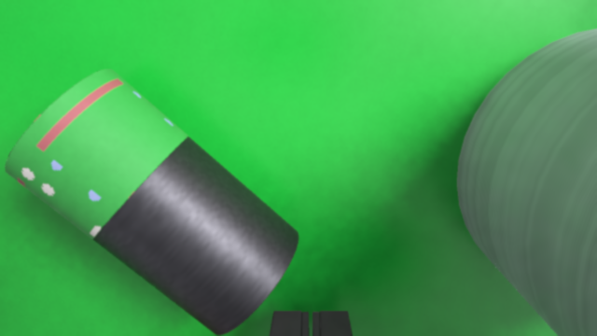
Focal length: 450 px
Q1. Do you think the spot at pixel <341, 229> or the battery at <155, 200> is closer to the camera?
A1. The battery at <155, 200>.

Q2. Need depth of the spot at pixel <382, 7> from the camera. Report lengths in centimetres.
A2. 11.5 cm.

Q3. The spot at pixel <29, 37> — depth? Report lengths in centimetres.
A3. 11.6 cm.

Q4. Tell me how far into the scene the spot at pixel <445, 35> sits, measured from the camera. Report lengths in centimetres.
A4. 11.7 cm.

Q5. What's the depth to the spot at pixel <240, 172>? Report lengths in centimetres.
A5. 12.6 cm.

